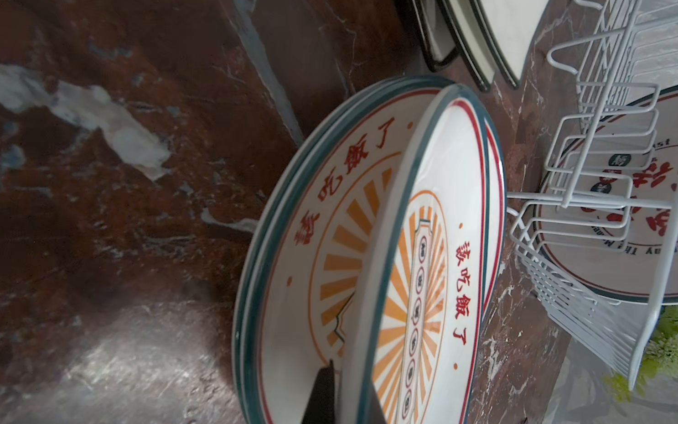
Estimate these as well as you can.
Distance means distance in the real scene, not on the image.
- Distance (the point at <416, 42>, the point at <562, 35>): 24.4 cm
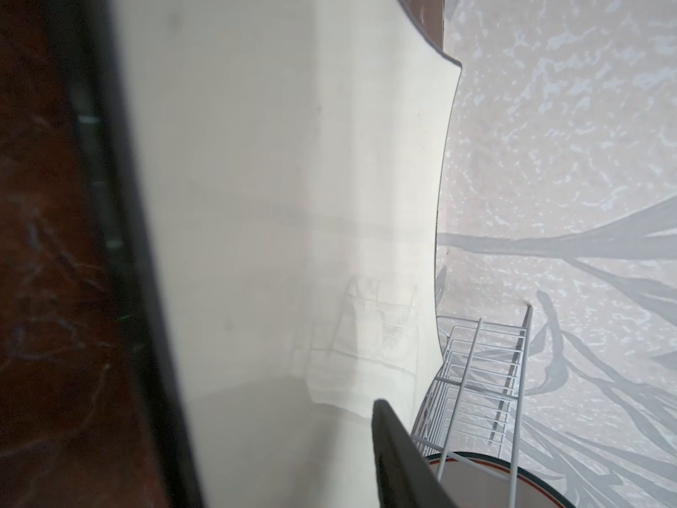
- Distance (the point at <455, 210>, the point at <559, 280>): 15.0 cm
